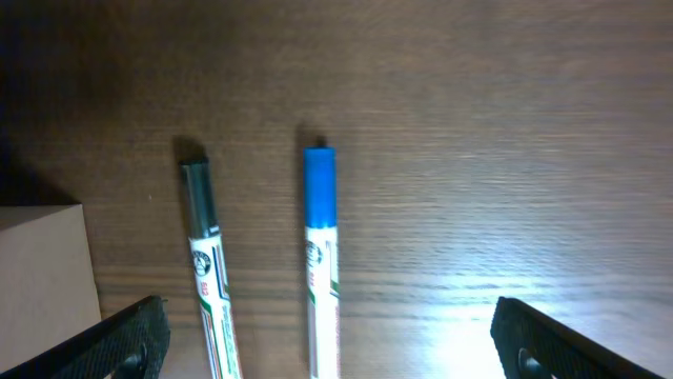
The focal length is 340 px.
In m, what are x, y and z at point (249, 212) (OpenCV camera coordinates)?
(-0.044, 0.013, 0.179)

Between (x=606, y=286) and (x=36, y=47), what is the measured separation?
322 mm

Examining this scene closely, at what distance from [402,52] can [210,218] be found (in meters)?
0.123

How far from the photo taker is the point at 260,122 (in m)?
0.170

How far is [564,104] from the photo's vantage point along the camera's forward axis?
0.559ft

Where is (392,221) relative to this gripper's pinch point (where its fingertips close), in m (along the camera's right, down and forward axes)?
(0.032, -0.017, 0.087)

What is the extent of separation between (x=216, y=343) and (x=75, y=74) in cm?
15.1

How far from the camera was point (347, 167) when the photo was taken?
0.575ft

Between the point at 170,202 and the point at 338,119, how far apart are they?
9.7 centimetres

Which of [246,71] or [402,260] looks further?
[402,260]

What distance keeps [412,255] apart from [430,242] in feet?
0.039

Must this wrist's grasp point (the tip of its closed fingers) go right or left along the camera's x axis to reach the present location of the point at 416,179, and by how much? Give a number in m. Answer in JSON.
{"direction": "right", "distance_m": 0.043}

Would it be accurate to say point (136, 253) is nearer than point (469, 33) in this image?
No

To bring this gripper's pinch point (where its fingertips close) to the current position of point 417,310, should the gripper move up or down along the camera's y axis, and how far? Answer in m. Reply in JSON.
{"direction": "down", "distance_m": 0.034}

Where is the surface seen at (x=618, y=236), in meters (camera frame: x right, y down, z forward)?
(0.157, 0.026, 0.185)

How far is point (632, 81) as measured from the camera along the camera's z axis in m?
0.168

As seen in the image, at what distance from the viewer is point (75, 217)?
17.0 cm

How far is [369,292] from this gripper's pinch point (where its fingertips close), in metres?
0.100

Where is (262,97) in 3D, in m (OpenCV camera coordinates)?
(-0.035, -0.044, 0.167)

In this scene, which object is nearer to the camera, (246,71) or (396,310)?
(246,71)

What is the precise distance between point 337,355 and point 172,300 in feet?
0.315

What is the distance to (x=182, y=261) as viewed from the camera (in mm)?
184

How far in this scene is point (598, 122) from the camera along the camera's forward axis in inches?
6.78

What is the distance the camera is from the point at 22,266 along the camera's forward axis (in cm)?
13.8

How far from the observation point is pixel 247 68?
0.539ft
